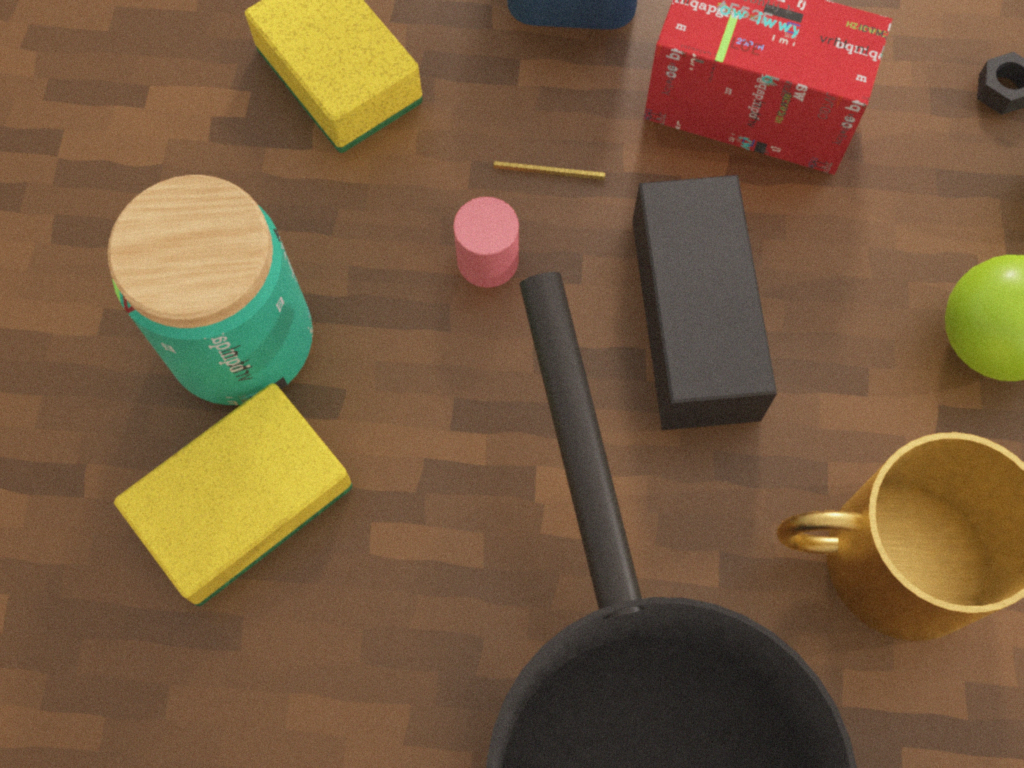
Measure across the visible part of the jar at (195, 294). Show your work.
Physical span ≈ 8.4 cm
Endpoints: (133, 320), (287, 258)
Span in pixels = √((287 − 133)² + (320 − 258)²) = 166 px
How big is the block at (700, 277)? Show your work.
Physical span ≈ 14.3 cm
Endpoints: (686, 179), (721, 424)
Span in pixels = √((721 − 686)² + (424 − 179)²) = 247 px
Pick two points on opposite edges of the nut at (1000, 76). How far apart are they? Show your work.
Physical span ≈ 3.6 cm
Endpoints: (1000, 56), (1000, 113)
Span in pixels = 113 − 56 = 57 px
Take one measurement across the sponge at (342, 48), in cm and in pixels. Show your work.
Physical span ≈ 7.2 cm
Endpoints: (290, 91), (379, 19)
Span in pixels = √((379 − 290)² + (91 − 19)²) = 114 px
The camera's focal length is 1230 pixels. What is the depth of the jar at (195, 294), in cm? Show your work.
Depth = focal length × physical span / span in pixels = 1230 × 8.4 / 166 = 62.2 cm
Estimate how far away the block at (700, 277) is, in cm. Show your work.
Depth = focal length × physical span / span in pixels = 1230 × 14.3 / 247 = 71.2 cm
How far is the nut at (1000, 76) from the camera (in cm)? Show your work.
Depth = focal length × physical span / span in pixels = 1230 × 3.6 / 57 = 77.7 cm
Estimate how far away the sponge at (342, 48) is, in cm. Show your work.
Depth = focal length × physical span / span in pixels = 1230 × 7.2 / 114 = 77.7 cm
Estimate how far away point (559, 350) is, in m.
0.608
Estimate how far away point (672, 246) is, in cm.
70.2
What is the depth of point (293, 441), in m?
0.685
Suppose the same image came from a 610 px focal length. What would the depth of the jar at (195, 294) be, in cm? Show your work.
Depth = focal length × physical span / span in pixels = 610 × 8.4 / 166 = 30.9 cm
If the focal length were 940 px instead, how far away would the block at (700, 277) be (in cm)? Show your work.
Depth = focal length × physical span / span in pixels = 940 × 14.3 / 247 = 54.4 cm
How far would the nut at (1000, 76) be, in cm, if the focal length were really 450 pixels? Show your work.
Depth = focal length × physical span / span in pixels = 450 × 3.6 / 57 = 28.4 cm
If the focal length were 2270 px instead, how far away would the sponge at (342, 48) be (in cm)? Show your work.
Depth = focal length × physical span / span in pixels = 2270 × 7.2 / 114 = 143.4 cm
